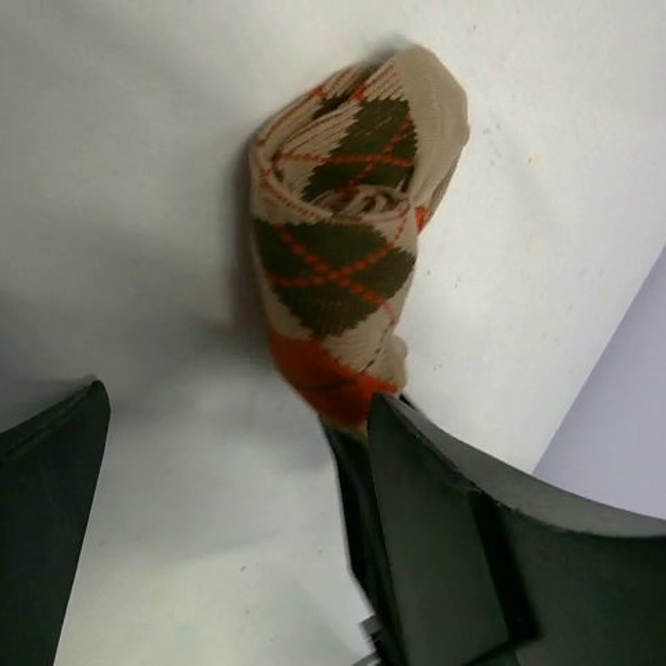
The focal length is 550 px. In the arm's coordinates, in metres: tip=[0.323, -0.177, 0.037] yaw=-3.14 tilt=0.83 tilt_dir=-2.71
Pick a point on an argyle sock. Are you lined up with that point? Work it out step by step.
Argyle sock: pixel (354, 163)
Where the gripper would land if lowered straight down: (173, 357)
Offset right in the image ~ 0.051 m
Offset up in the image ~ 0.054 m
Image right, in the arm's axes = (cos(yaw), sin(yaw)) = (cos(-3.14), sin(-3.14)) = (-1.000, -0.002)
Image up, in the arm's axes = (-sin(yaw), cos(yaw)) = (0.002, -1.000)
Move = offset right * image right + offset up * image up = 0.051 * (-1.000, -0.002) + 0.054 * (0.002, -1.000) = (-0.051, -0.054) m
Goal = tip + move = (0.323, -0.177) + (-0.051, -0.054) = (0.272, -0.231) m
Length of the move = sqrt((-0.051)**2 + (-0.054)**2) = 0.074 m
Lined up (within 0.02 m)? 0.074 >= 0.02, so no
